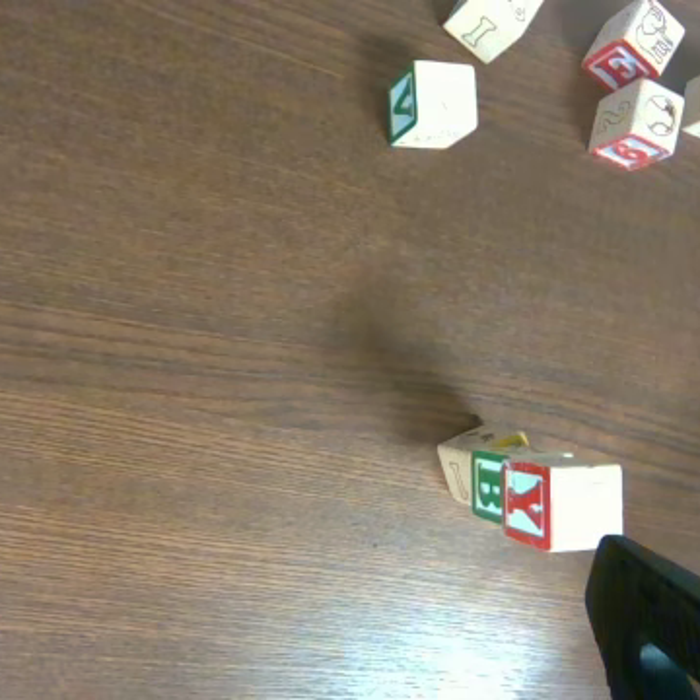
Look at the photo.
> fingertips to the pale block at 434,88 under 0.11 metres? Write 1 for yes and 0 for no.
0
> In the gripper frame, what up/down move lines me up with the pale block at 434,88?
0.054 metres up
